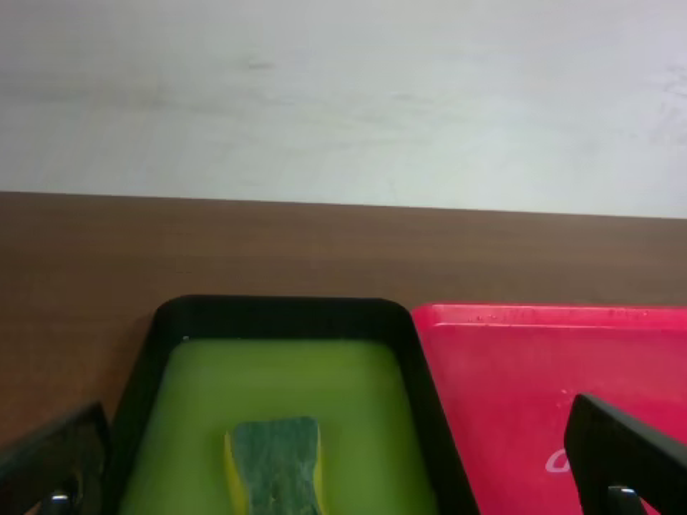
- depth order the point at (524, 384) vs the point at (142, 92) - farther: point at (142, 92)
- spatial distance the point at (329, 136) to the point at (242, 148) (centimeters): 11.1
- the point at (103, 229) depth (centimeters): 51.2
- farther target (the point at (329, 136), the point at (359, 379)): point at (329, 136)
